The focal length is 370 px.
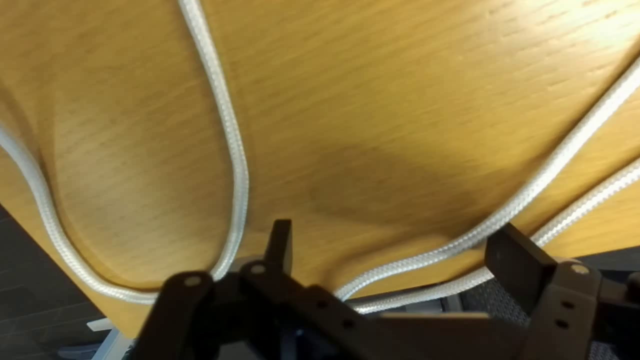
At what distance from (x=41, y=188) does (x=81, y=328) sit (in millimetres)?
2197

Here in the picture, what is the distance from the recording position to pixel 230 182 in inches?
6.57

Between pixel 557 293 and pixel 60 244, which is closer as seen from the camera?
pixel 557 293

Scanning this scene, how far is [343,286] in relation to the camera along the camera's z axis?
7.55 inches

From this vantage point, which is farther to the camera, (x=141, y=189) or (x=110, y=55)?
(x=141, y=189)

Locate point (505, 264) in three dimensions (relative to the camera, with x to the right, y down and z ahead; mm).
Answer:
(72, 32, 144)

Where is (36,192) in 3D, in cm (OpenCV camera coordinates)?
(-13.5, 0.5, 17.4)

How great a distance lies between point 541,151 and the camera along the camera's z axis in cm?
14.6

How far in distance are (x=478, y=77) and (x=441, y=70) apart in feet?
0.044

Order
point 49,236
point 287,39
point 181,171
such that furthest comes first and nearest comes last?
point 49,236, point 181,171, point 287,39

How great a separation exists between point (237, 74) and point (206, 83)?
0.043 feet

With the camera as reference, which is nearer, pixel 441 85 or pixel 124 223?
pixel 441 85

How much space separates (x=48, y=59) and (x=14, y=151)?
49 millimetres

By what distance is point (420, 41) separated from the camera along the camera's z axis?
129 mm

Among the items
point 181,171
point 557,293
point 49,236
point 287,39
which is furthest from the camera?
point 49,236

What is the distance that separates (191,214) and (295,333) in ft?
0.347

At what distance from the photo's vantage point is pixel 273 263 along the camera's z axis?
0.393 feet

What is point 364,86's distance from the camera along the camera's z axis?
139 mm

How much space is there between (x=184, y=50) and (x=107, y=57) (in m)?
0.031

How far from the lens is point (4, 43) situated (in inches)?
5.59

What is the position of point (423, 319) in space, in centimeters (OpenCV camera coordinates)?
(2.6, 3.6, 9.5)

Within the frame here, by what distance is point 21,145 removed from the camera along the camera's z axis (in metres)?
0.165

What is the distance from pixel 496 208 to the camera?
0.528 ft
